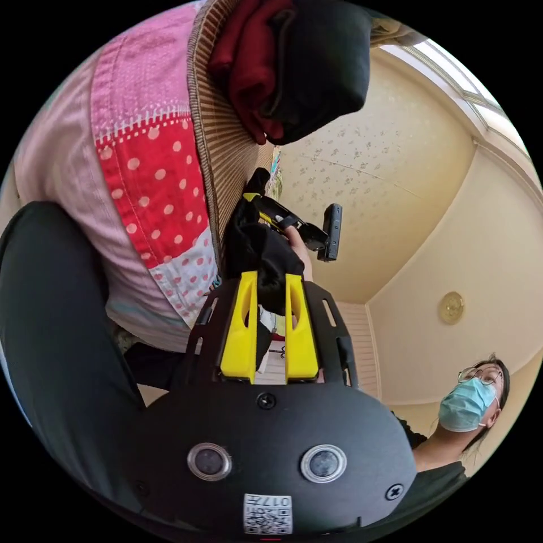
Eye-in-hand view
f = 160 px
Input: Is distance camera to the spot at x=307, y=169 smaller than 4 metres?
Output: Yep
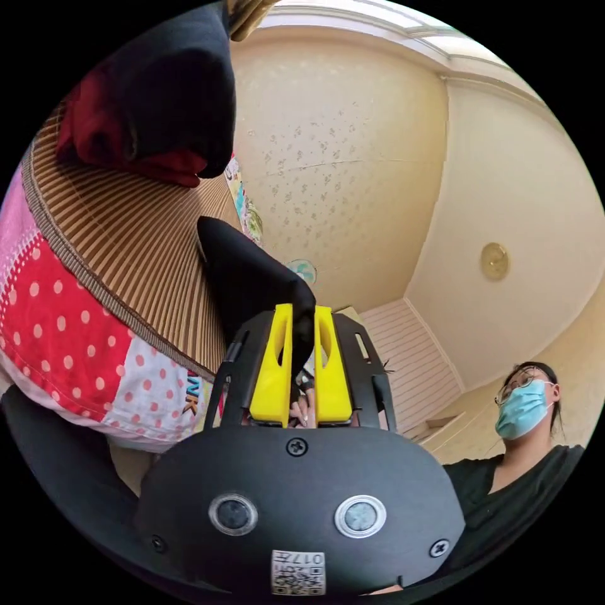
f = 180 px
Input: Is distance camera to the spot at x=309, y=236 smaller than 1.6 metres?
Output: Nope
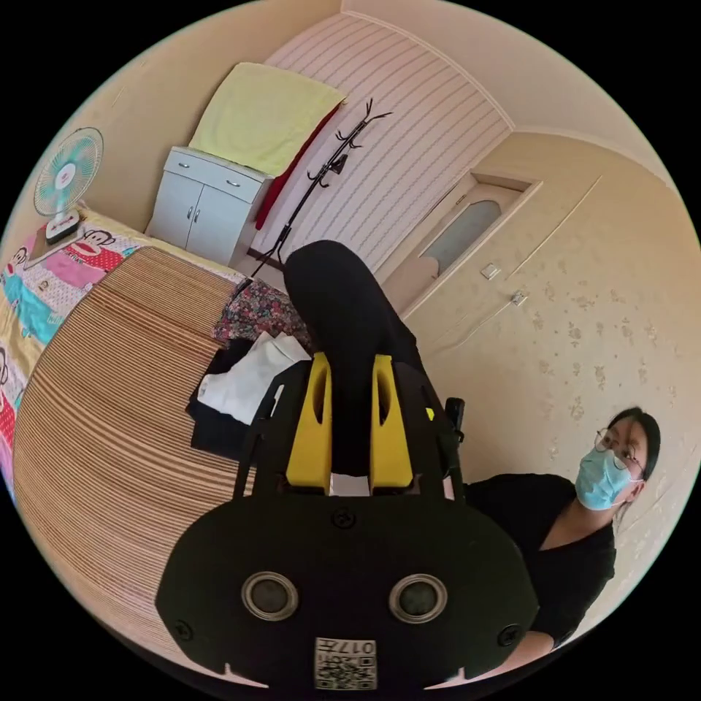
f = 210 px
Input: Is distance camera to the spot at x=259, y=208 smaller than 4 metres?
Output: Yep
